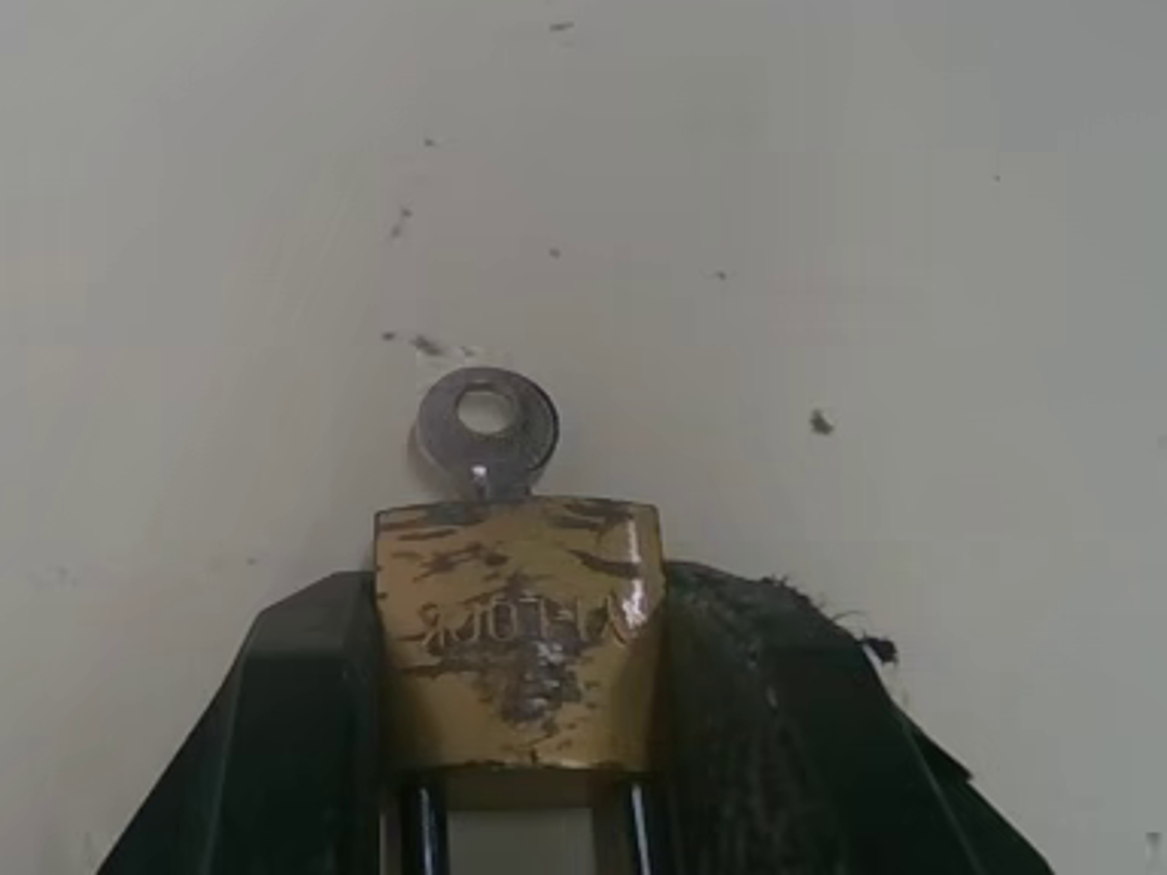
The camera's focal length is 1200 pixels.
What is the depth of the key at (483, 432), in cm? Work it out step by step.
Real size ≈ 1.3 cm
Endpoints: (414, 432), (557, 432)
Apparent size = 557 - 414 = 143 px
Distance = focal length × real size / apparent size = 1200 × 1.3 / 143 = 10.9 cm
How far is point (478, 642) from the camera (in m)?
0.091
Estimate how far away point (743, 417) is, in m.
0.114
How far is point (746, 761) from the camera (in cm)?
7.4
